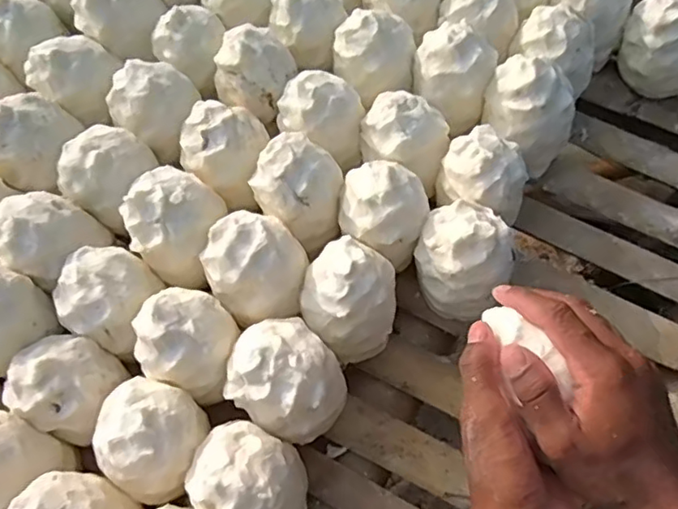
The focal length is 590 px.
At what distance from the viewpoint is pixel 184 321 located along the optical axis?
18.05 inches

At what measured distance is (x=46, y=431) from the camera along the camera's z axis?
47.1cm

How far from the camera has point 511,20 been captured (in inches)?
23.98

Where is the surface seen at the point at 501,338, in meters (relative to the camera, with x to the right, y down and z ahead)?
(0.103, 0.053, 0.371)

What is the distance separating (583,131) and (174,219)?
1.457 ft

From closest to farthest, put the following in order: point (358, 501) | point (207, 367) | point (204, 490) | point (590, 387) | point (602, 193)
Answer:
point (590, 387), point (204, 490), point (207, 367), point (358, 501), point (602, 193)

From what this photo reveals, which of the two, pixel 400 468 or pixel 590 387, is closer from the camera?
pixel 590 387

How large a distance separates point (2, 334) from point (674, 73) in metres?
0.673

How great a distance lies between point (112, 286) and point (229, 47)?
244 millimetres

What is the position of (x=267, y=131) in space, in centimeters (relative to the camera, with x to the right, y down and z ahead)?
(-7.2, -12.2, 58.4)

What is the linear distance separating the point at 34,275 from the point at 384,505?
36.1 cm

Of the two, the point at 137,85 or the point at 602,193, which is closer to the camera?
the point at 137,85

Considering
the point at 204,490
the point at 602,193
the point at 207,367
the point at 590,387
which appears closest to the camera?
the point at 590,387

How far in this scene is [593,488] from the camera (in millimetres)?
326

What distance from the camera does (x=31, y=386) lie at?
0.443 meters

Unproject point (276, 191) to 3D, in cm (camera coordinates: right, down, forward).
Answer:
(-5.3, -5.4, 50.5)

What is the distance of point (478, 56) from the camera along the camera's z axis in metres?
0.542

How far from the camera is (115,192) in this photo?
521 mm

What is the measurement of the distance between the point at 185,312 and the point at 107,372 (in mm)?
92

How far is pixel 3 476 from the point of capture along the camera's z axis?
1.374ft

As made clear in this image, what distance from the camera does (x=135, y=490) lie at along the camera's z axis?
455mm

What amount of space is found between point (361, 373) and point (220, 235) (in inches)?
7.47

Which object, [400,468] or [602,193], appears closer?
[400,468]
